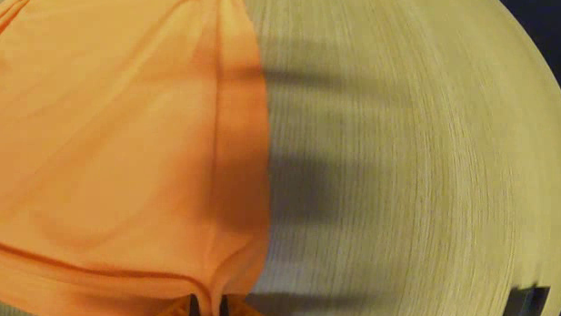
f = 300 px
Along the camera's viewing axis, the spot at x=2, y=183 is 11.5 centimetres out.
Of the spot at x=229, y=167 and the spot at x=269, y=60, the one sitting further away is the spot at x=269, y=60.
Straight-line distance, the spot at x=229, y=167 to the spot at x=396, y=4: 24.8 centimetres.
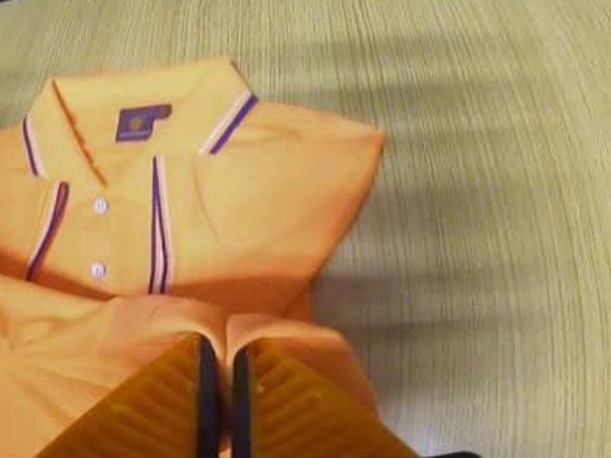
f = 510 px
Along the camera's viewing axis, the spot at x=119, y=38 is 35.3 centimetres out.
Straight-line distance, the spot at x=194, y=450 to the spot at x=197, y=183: 21.2 centimetres.
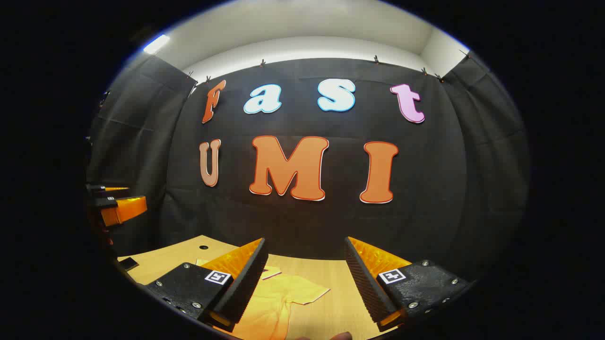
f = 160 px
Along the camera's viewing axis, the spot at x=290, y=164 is 65.1 centimetres out.
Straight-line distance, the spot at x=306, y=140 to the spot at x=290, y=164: 13.8 centimetres.
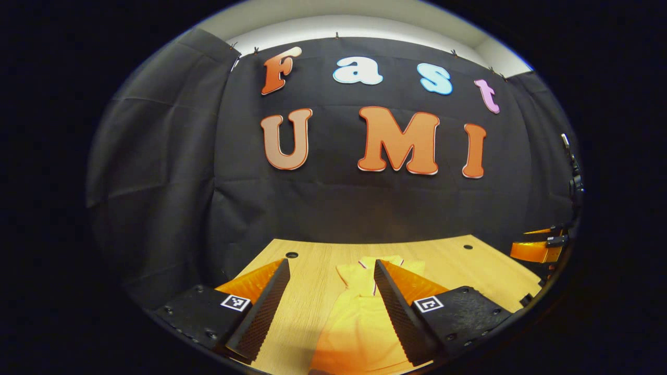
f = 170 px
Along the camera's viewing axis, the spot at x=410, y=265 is 53.7 centimetres out.
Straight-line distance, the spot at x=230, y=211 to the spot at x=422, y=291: 93.3 centimetres.
